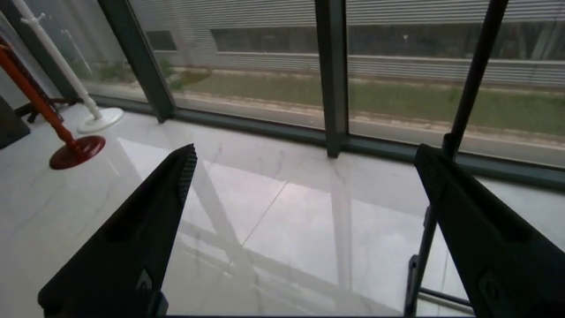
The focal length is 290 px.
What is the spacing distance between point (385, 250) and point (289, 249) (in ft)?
1.001

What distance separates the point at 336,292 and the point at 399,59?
835 millimetres

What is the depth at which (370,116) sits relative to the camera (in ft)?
4.122

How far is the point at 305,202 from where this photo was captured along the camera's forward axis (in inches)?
42.69

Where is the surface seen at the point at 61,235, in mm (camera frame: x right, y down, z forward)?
(-896, 305, 1175)

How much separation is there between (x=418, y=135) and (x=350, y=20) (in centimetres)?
52.4

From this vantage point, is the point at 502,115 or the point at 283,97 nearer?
the point at 502,115

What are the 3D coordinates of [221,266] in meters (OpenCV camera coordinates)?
(-0.196, 0.350, 0.957)

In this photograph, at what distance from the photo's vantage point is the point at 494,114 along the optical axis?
100.5 cm

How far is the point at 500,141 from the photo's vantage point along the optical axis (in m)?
1.023

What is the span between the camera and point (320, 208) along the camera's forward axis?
1052mm

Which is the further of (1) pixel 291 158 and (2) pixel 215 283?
(1) pixel 291 158

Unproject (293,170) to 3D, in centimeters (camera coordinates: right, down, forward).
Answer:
(5.7, 4.3, 122.2)

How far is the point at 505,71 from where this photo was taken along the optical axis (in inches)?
36.17

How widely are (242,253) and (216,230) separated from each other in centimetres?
15.2

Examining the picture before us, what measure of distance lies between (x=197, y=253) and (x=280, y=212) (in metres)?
0.326

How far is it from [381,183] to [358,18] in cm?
61.0

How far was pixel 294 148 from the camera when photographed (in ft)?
4.362

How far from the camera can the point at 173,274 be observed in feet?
3.153

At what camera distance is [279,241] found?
3.224ft

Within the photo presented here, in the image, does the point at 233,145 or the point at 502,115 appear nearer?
the point at 502,115
